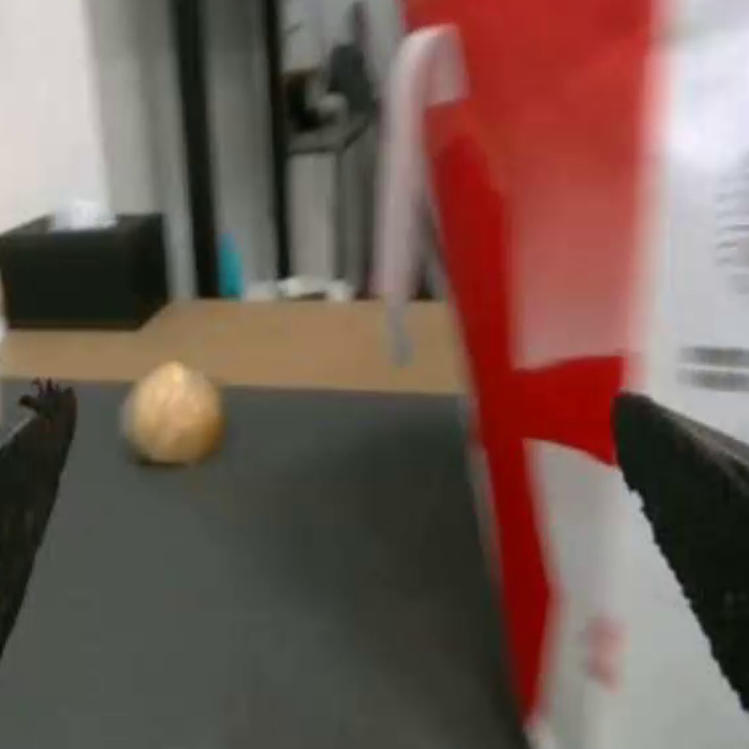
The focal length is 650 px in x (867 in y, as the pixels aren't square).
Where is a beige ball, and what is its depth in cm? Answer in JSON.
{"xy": [174, 423], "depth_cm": 53.7}
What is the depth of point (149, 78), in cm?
100.8
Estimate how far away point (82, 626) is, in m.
0.411
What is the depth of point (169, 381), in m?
0.549
